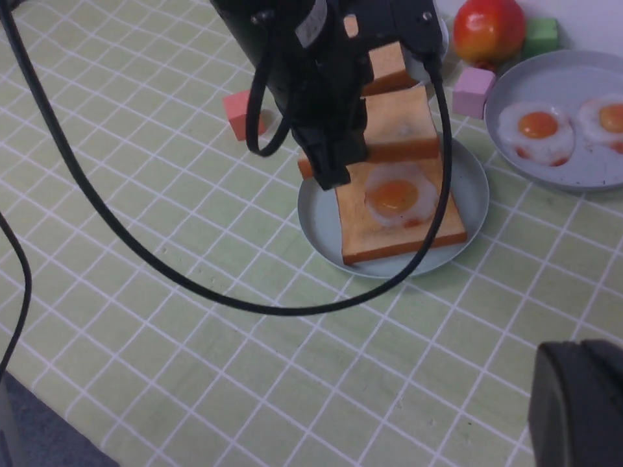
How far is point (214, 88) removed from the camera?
2.441ft

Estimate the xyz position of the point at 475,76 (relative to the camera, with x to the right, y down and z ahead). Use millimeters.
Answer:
(175, -167, 624)

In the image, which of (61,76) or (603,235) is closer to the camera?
(603,235)

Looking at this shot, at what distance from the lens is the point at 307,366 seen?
0.512m

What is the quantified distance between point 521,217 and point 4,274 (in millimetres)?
532

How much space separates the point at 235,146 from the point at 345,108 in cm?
30.4

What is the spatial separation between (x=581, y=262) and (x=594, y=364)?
18.34 inches

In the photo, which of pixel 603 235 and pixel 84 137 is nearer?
pixel 603 235

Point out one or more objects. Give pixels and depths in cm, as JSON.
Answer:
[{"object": "square golden-brown toast slice", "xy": [392, 237], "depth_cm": 53.5}, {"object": "fried egg", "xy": [396, 194], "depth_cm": 54.9}]

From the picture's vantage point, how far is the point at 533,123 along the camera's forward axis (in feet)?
1.986

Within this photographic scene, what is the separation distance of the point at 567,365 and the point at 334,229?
48.7 centimetres

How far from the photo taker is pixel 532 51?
2.144 ft

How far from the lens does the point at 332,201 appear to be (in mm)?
601

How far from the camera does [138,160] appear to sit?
696 millimetres

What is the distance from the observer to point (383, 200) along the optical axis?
54.8 cm

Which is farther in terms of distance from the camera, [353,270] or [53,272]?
[53,272]

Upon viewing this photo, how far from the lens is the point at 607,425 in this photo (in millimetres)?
84

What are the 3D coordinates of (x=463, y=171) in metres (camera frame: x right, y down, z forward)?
(0.153, -0.063, 0.591)
